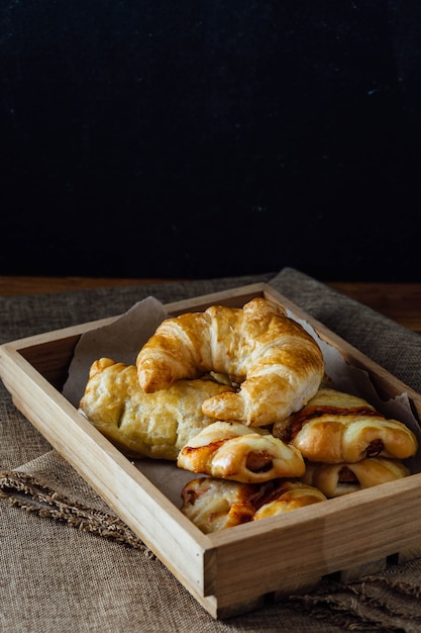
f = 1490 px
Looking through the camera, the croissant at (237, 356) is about 1041 mm away.
